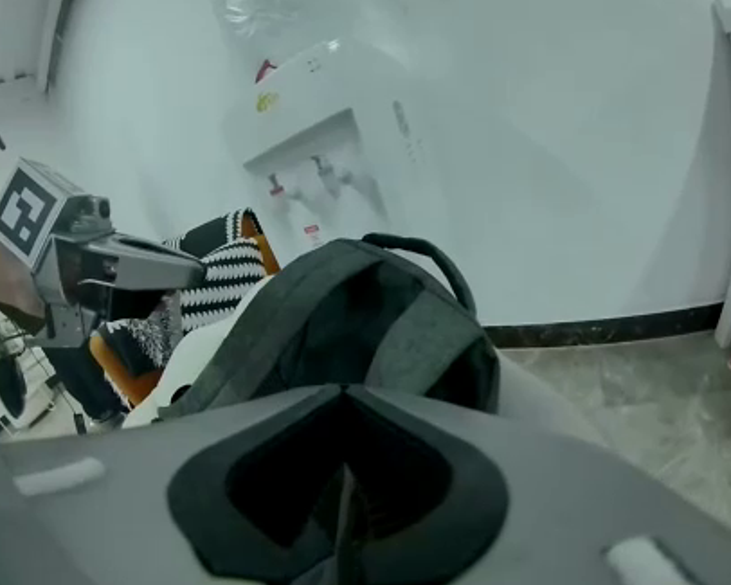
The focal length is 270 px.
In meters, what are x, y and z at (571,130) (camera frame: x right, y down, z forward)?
(0.450, -0.325, 0.445)

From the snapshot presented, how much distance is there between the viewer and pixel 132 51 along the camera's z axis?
2.393 ft

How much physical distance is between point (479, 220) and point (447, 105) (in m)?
0.288

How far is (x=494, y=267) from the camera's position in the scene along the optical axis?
69.6cm

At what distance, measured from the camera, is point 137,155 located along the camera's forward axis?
3.574ft

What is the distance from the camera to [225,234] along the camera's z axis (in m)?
0.976

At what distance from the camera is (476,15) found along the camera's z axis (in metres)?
0.377

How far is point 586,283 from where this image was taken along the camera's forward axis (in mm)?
613

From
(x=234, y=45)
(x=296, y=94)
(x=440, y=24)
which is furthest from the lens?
(x=440, y=24)

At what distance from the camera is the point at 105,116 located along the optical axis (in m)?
1.064

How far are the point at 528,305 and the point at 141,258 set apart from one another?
83.2 cm

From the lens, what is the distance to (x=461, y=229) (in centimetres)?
67.4

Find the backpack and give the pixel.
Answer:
(346, 314)

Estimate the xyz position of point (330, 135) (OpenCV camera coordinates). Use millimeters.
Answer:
(-49, -225, 348)

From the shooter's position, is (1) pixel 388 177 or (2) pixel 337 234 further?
(2) pixel 337 234

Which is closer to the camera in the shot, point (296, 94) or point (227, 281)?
point (296, 94)

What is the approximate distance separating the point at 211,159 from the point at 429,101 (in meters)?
0.847

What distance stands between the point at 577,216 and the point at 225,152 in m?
1.112
